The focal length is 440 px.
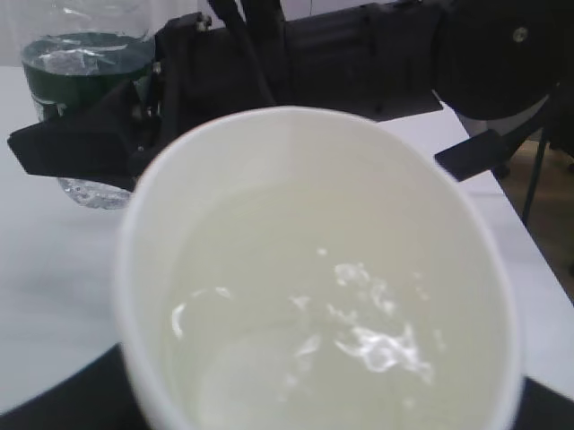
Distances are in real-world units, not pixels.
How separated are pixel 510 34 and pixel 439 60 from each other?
2.8 centimetres

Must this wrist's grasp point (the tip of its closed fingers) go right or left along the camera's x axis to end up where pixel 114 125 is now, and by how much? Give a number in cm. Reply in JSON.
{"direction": "left", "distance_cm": 7.7}

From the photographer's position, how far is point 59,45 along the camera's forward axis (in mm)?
194

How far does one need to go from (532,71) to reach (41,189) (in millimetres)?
352

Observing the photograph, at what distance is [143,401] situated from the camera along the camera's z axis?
6.8 centimetres

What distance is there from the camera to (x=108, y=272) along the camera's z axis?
29.1 centimetres

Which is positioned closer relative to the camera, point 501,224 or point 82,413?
point 82,413

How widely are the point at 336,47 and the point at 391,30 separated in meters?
0.024

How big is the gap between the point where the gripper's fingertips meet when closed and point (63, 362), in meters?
0.175

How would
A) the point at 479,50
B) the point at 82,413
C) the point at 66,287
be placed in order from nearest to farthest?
the point at 82,413 < the point at 479,50 < the point at 66,287

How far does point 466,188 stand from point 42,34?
34.3 cm

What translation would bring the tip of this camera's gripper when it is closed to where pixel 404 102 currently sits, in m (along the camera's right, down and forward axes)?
(0.050, -0.080, 0.081)

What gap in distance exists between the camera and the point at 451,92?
191 millimetres

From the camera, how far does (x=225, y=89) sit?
0.196m

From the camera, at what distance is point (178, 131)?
188mm

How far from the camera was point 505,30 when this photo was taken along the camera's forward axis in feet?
0.561

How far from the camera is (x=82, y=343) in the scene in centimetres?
24.6

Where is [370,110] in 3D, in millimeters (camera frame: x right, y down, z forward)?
(39, -42, 204)

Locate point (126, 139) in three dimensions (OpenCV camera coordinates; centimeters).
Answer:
(-7.0, -2.7, 19.3)

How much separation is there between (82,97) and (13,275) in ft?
0.492

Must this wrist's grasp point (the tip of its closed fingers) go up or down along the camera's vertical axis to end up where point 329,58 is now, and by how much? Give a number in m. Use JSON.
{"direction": "up", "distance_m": 0.097}

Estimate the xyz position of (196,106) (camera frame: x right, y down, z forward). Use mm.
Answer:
(-41, -43, 199)

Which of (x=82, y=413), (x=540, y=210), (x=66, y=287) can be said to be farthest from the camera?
(x=540, y=210)

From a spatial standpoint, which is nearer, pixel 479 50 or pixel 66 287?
pixel 479 50

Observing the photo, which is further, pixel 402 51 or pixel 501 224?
pixel 501 224

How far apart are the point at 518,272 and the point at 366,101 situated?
0.638ft

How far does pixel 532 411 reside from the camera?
0.064 meters
